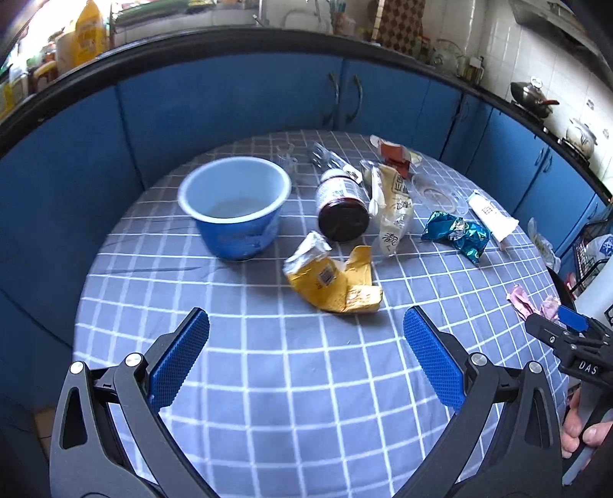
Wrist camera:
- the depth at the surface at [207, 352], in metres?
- 0.135 m
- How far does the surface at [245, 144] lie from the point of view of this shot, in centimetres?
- 32.4 cm
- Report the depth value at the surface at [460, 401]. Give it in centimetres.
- 5.3 cm
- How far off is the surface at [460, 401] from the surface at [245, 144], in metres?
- 0.368 m
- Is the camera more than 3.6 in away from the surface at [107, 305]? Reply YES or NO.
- YES
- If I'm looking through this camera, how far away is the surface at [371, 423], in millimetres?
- 114 mm
